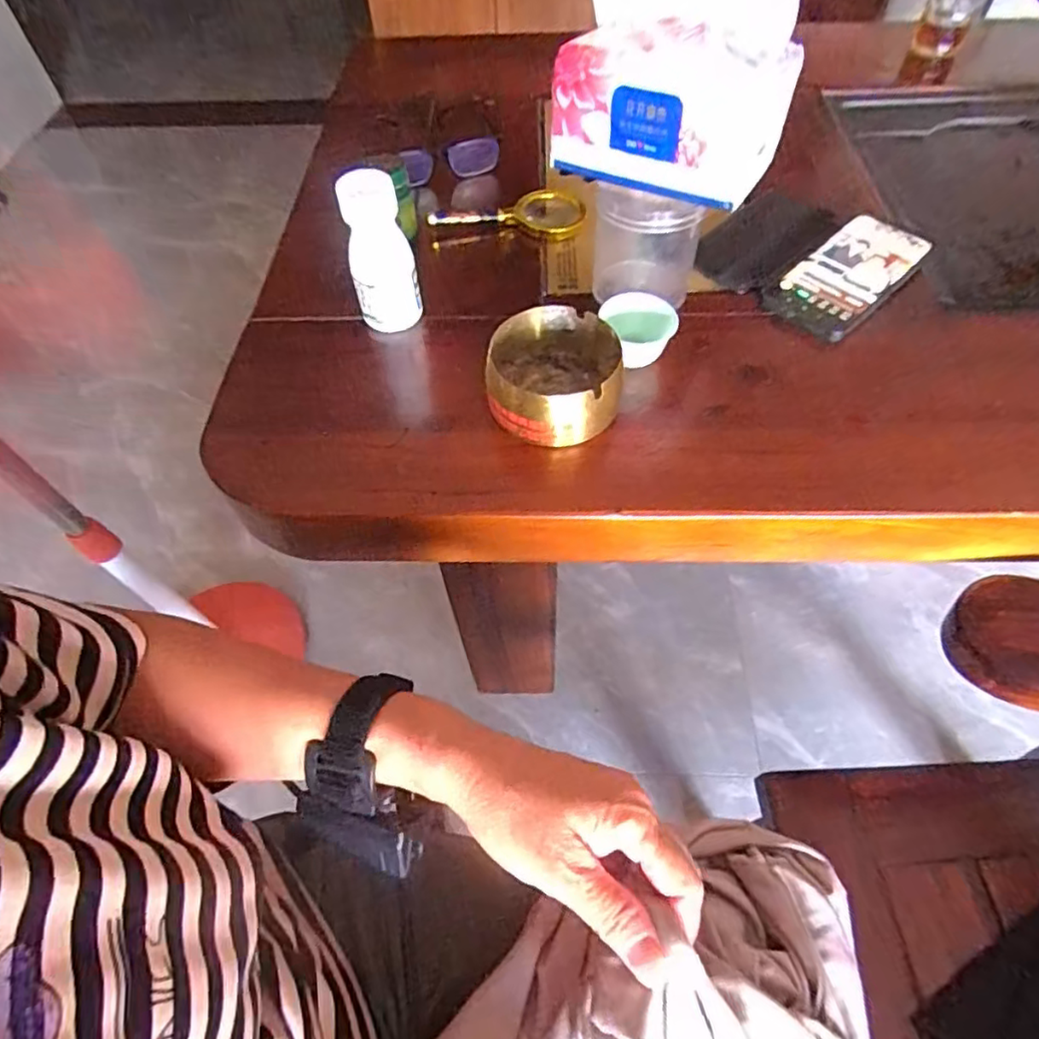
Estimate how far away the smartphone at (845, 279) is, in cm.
53.8
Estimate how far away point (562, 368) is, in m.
0.423
